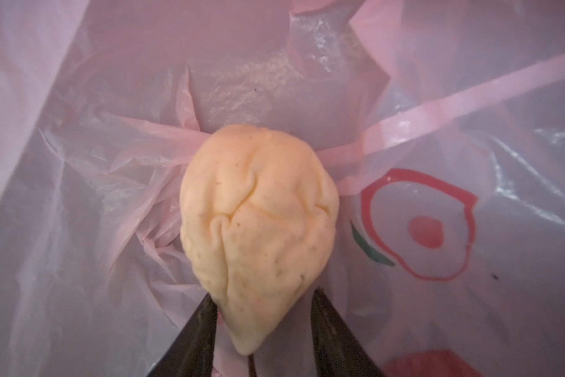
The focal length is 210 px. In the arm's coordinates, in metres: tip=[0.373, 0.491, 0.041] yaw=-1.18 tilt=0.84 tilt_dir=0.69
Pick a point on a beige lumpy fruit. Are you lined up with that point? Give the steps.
Beige lumpy fruit: pixel (259, 194)
Where the gripper would land if lowered straight down: (259, 304)
Error right in the image ~ 0.010 m
Error up in the image ~ 0.039 m
Image right, in the arm's axes = (cos(yaw), sin(yaw)) = (cos(-1.18), sin(-1.18)) = (0.381, -0.925)
Image up, in the arm's axes = (-sin(yaw), cos(yaw)) = (0.925, 0.381)
Move = error right * image right + error up * image up = 0.010 * (0.381, -0.925) + 0.039 * (0.925, 0.381) = (0.040, 0.006) m
Target = tip + move = (0.373, 0.491) + (0.040, 0.006) = (0.413, 0.497) m
Length of the move = sqrt(0.040**2 + 0.006**2) = 0.040 m
Lined up (within 0.02 m)? 0.040 >= 0.02, so no
